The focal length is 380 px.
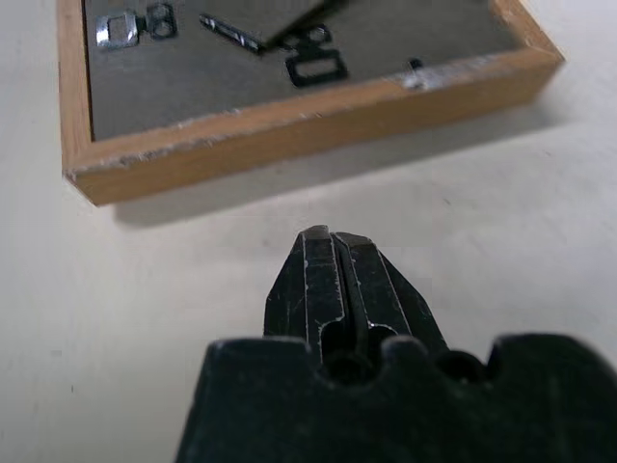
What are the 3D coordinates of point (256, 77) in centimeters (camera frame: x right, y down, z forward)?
(-1.7, -5.6, 13.9)

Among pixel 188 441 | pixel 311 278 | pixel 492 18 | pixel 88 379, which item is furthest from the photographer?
pixel 492 18

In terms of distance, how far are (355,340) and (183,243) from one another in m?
0.078

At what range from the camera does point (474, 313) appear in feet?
0.382

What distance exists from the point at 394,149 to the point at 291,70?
49mm

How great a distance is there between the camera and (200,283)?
12.1cm

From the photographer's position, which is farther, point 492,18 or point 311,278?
point 492,18

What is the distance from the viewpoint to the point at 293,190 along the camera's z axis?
0.137m

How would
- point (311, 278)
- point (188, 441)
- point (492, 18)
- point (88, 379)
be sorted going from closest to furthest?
point (188, 441) < point (311, 278) < point (88, 379) < point (492, 18)

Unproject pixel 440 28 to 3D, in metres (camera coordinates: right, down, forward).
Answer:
(0.054, -0.080, 0.149)

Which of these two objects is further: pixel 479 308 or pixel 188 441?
pixel 479 308

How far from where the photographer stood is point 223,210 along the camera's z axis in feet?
0.438

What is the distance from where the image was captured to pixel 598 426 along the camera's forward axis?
0.152 feet

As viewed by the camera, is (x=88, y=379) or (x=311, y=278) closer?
(x=311, y=278)

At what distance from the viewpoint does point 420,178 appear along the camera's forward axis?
0.140 metres

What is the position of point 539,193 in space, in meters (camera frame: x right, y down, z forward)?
(0.086, -0.014, 0.137)

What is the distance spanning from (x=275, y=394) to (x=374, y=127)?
4.56 inches

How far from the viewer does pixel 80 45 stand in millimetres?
144

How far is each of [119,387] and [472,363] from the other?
0.095 metres

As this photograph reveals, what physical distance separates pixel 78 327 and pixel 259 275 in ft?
0.186

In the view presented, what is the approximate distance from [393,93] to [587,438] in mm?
116

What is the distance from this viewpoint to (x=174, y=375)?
4.25 inches

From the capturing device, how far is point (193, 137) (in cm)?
12.6
